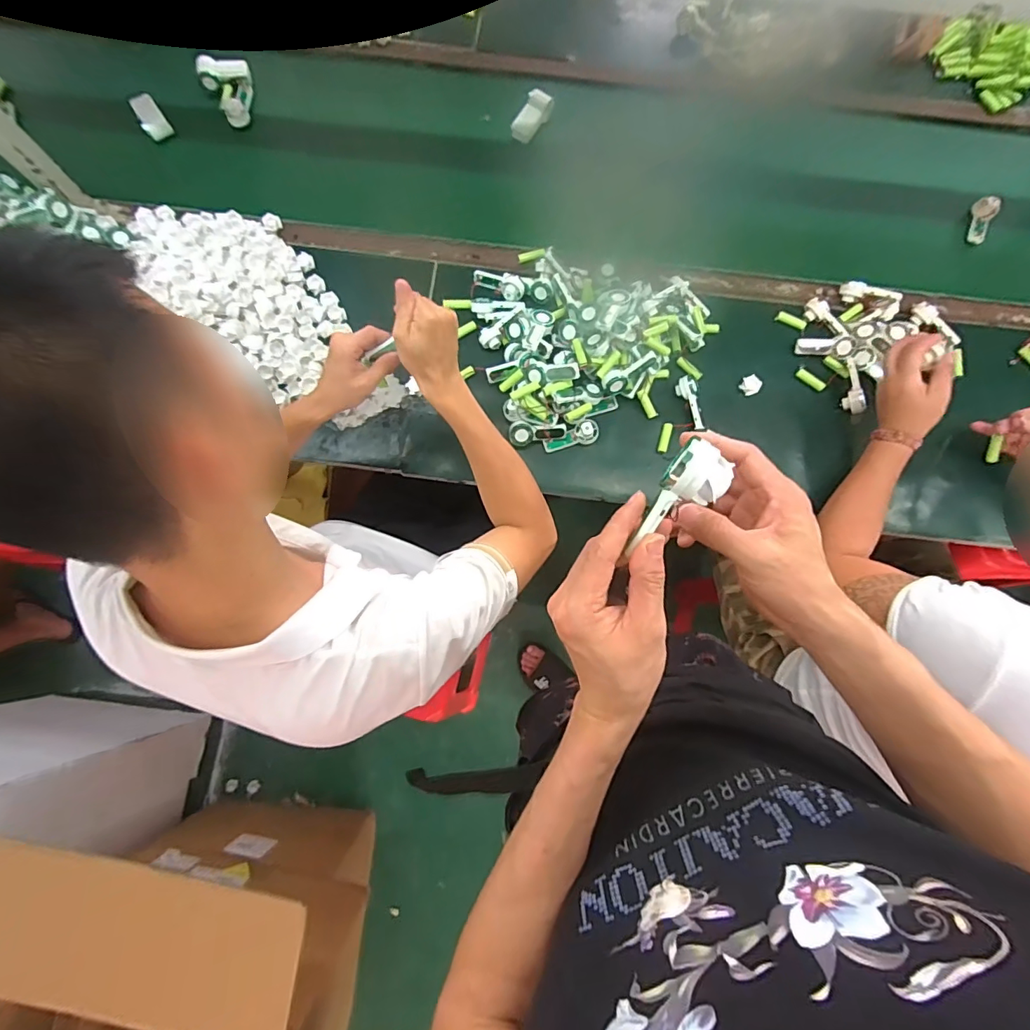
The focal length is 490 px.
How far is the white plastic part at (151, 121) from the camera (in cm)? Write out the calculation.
Endpoints: (135, 95), (165, 140)
True span ≈ 10.5 cm
Apparent span = √((165 - 135)² + (140 - 95)²) = 54 px
Distance = focal length × true span / apparent span = 490 × 10.5 / 54 = 95.3 cm
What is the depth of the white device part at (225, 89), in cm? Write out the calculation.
Endpoints: (199, 54), (248, 127)
True span ≈ 17.4 cm
Apparent span = √((248 - 199)² + (127 - 54)²) = 88 px
Distance = focal length × true span / apparent span = 490 × 17.4 / 88 = 96.9 cm
